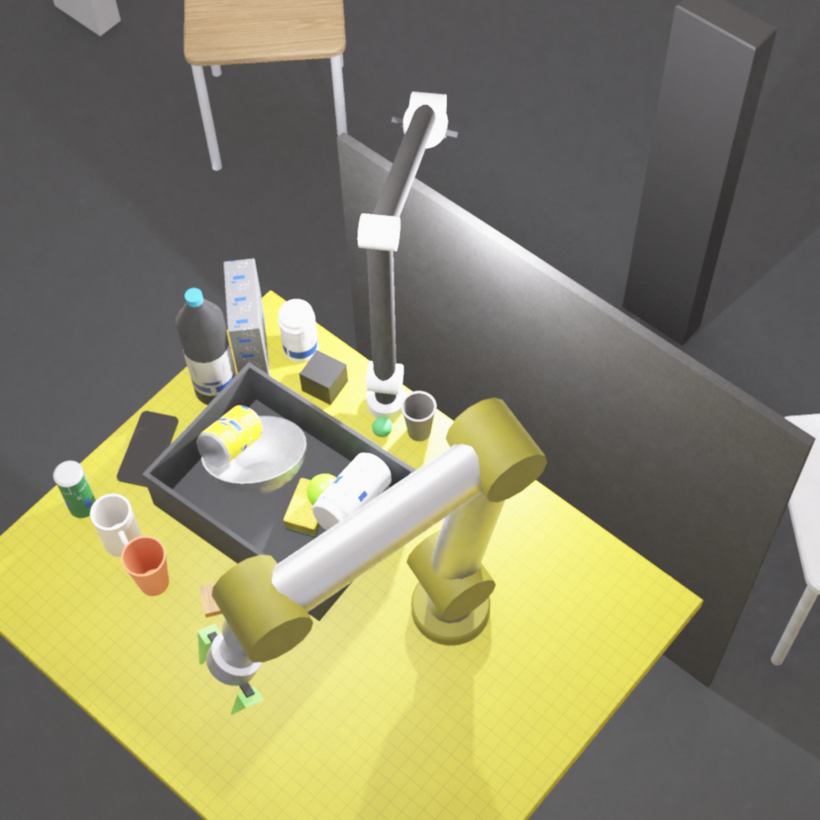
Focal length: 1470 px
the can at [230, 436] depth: 2.67 metres
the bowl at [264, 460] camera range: 2.79 metres
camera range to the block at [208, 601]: 2.65 metres
